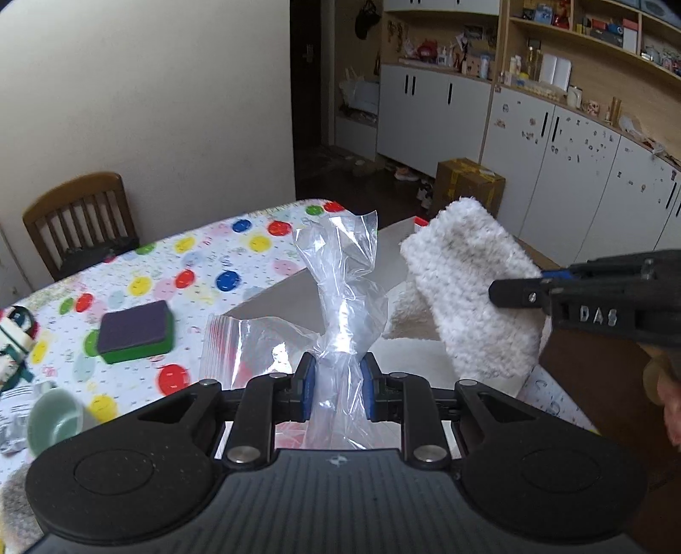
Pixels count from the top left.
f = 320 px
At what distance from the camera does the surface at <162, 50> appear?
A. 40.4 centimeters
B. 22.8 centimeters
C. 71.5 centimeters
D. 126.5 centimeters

C

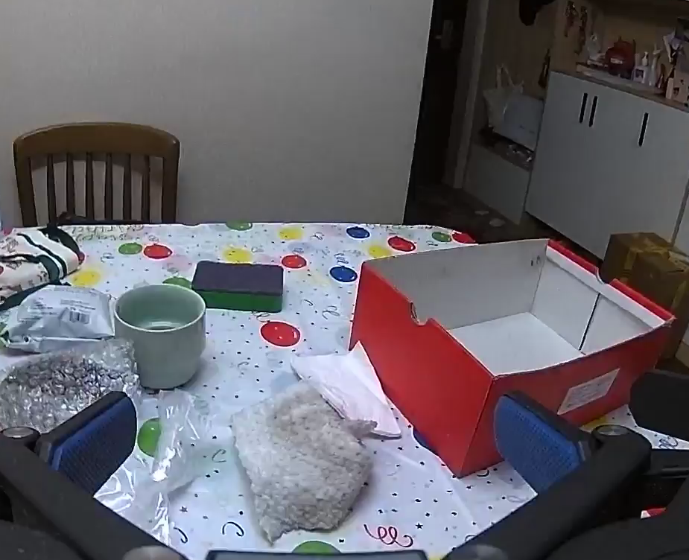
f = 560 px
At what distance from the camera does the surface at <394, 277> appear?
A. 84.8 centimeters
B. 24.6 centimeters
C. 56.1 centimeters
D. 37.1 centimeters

C

